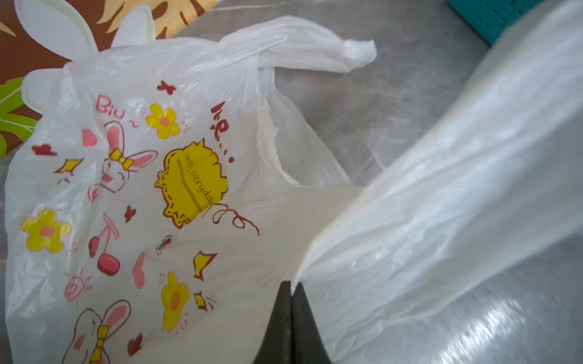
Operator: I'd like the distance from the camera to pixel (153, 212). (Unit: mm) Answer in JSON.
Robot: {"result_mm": 219}
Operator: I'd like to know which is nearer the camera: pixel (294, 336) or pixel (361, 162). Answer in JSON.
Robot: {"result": "pixel (294, 336)"}
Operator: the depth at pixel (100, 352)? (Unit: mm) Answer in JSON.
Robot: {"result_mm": 185}
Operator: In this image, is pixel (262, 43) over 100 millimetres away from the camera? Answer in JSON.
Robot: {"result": true}
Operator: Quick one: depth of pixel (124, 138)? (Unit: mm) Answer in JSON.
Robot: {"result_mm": 233}
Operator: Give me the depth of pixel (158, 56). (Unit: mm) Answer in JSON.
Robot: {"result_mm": 215}
